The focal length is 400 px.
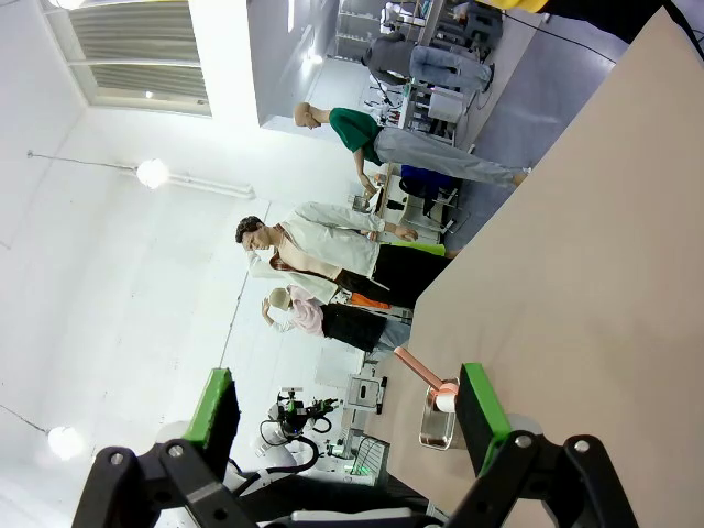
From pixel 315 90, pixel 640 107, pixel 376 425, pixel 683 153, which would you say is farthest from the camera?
pixel 315 90

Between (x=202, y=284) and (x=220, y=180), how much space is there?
120.1 centimetres

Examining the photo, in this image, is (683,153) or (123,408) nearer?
(683,153)

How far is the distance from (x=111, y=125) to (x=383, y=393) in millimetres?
3999

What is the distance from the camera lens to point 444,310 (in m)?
0.98

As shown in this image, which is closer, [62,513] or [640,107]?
[640,107]

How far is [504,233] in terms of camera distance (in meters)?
0.72

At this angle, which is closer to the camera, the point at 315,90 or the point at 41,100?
the point at 41,100

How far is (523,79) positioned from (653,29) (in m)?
3.03

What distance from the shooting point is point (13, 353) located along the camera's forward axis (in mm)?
2812

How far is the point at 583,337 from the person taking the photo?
40.5 cm

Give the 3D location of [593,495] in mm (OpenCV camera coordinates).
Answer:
(54, 51, 68)

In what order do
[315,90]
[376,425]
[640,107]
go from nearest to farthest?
[640,107] → [376,425] → [315,90]

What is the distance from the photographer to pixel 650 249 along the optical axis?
31.7cm

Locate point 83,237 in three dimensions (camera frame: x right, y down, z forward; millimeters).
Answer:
(-2954, -377, 3652)

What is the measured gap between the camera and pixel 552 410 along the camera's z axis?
42.3cm

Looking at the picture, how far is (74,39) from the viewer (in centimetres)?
282.0

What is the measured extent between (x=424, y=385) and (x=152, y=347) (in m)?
3.37

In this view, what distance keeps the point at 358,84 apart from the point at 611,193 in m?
5.21

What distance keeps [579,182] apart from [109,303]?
165.90 inches

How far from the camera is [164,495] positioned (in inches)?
3.37

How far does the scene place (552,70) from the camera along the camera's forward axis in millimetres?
2275

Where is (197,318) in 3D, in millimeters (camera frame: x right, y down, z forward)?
(-1552, 467, 3752)
